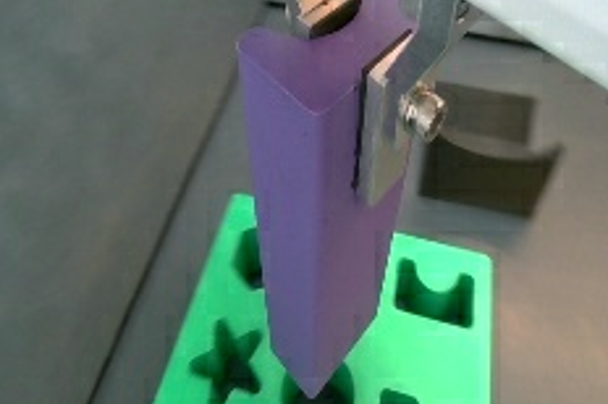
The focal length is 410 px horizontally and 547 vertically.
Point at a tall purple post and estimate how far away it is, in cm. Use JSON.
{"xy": [323, 253], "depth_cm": 15.5}
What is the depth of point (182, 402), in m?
0.29
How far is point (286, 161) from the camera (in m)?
0.14
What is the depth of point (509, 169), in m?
0.39
